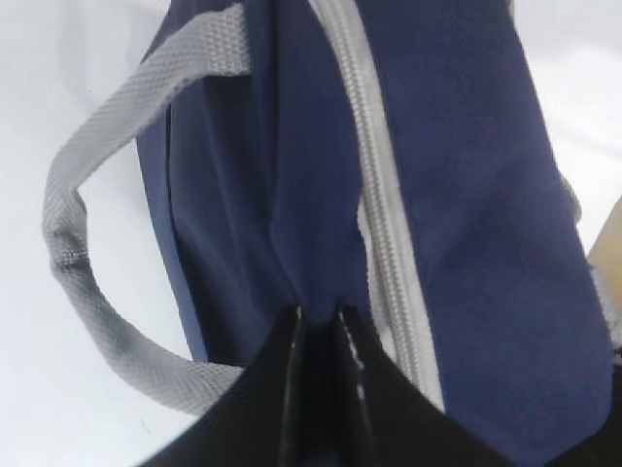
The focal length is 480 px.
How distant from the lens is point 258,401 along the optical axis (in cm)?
7.7

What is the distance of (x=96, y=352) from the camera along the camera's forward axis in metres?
0.312

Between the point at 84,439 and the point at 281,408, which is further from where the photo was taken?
the point at 84,439

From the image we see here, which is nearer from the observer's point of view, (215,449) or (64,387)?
(215,449)

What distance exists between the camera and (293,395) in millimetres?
82

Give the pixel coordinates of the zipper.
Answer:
[384,215]

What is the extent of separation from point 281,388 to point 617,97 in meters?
0.414

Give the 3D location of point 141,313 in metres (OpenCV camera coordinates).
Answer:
(-0.112, 0.064, 0.319)

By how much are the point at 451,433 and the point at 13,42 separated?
0.381 m

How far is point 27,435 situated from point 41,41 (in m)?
0.261

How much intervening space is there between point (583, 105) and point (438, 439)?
39.0cm

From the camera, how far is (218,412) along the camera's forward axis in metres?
0.074

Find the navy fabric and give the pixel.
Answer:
(466, 195)

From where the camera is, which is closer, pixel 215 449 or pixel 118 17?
pixel 215 449

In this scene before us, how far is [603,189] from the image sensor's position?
37.4 cm

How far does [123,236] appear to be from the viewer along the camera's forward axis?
1.063ft

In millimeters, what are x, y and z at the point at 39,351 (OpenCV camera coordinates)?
(-173, 86, 308)

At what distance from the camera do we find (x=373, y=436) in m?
0.066

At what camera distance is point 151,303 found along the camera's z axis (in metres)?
0.320
